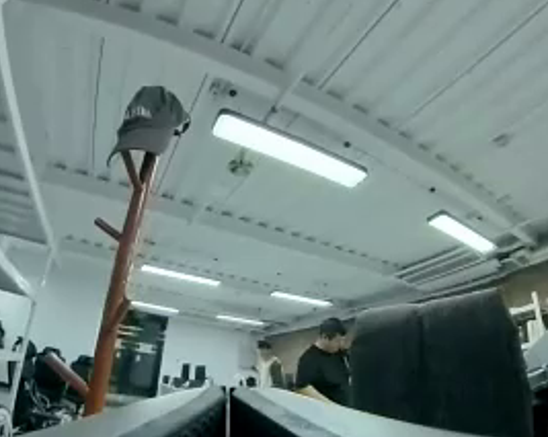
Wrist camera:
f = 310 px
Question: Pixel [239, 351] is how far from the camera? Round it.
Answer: 17ft

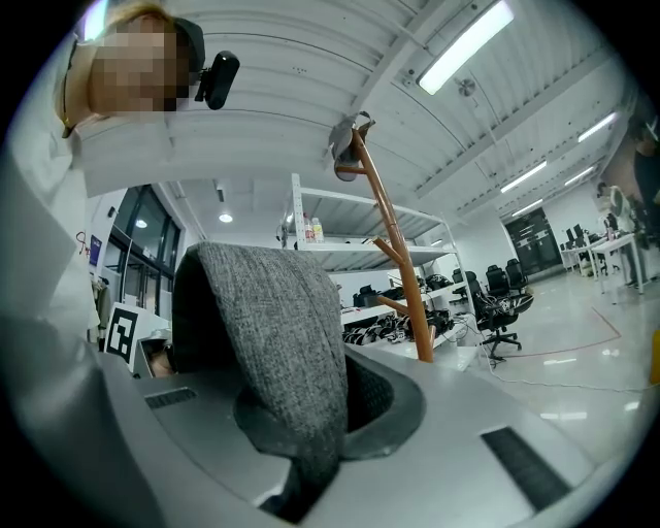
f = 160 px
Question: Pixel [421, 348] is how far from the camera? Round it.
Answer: 1ft

